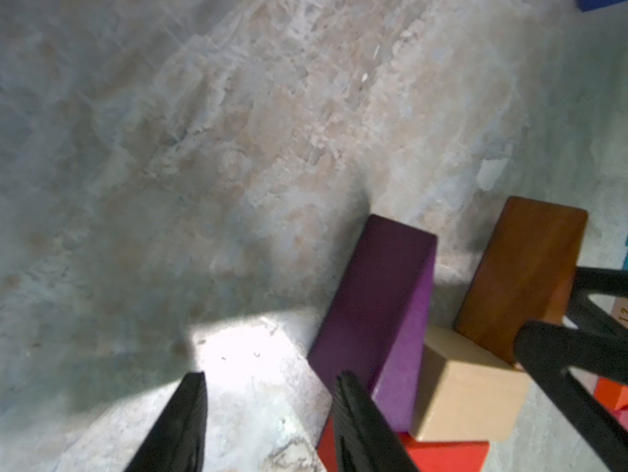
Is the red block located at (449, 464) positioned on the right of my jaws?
Yes.
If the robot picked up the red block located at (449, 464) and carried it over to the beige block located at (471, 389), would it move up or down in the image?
Up.
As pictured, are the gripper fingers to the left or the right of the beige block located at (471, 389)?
Left.
